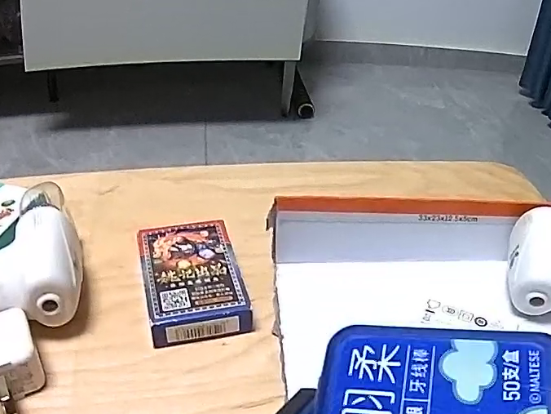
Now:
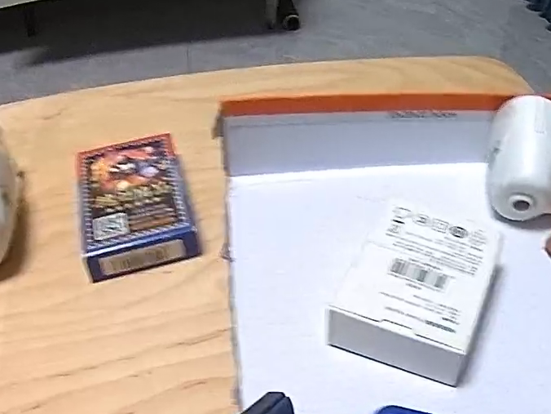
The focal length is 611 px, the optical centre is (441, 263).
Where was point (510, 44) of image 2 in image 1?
[512, 139]
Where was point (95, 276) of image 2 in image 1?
[158, 342]
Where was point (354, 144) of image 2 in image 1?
[388, 241]
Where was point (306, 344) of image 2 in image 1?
hidden
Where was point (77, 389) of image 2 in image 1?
out of view
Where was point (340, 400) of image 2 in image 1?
out of view
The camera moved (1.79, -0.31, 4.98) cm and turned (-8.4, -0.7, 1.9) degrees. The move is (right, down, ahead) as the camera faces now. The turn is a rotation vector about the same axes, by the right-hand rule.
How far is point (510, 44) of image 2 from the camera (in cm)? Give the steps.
In image 1: (512, 139)
Lens distortion: too large to triangulate
Depth ≈ 145.0 cm
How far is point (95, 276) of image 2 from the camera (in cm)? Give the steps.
In image 1: (158, 342)
Lens distortion: too large to triangulate
Depth ≈ 26.2 cm
